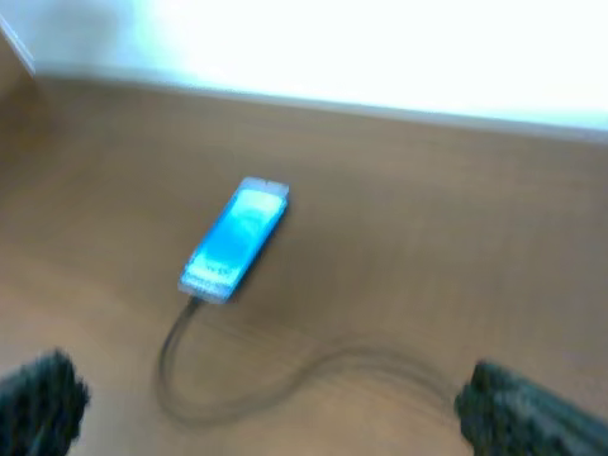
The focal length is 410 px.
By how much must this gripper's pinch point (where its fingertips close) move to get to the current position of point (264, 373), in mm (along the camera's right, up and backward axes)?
(-32, -107, -305)

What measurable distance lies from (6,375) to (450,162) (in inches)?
23.15

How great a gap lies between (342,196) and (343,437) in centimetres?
28.3

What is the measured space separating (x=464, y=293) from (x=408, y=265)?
0.202 feet

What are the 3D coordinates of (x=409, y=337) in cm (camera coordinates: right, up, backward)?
(10.1, -10.5, -40.2)

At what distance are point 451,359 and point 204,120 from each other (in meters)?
0.528

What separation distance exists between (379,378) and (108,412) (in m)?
0.268

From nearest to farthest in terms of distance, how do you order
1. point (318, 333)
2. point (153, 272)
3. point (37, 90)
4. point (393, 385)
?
1. point (393, 385)
2. point (318, 333)
3. point (153, 272)
4. point (37, 90)

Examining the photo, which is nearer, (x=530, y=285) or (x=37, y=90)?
(x=530, y=285)

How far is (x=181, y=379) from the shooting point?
15.99 inches

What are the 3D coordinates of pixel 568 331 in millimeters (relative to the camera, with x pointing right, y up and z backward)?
(237, -93, -385)

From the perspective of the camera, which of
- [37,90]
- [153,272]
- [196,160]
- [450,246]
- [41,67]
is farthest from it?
[41,67]

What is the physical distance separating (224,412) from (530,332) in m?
0.291

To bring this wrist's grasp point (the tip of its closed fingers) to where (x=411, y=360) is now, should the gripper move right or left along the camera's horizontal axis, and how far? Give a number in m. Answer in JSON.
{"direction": "right", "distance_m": 0.105}

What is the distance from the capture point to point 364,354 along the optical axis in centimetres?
39.8

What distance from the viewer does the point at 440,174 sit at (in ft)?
1.741

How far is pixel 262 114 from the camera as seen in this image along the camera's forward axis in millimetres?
677

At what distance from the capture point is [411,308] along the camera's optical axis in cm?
42.1

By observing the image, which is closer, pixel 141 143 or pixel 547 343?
pixel 547 343

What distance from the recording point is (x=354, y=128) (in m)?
0.615

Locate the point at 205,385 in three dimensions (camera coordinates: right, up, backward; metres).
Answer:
(-0.097, -0.156, -0.399)

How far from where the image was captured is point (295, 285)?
45.7 centimetres

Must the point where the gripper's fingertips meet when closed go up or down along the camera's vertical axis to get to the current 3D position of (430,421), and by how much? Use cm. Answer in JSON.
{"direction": "down", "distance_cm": 12.8}

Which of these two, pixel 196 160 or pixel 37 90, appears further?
pixel 37 90

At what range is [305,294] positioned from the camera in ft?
1.470

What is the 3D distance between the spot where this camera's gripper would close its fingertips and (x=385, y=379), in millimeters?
314

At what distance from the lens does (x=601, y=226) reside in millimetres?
450
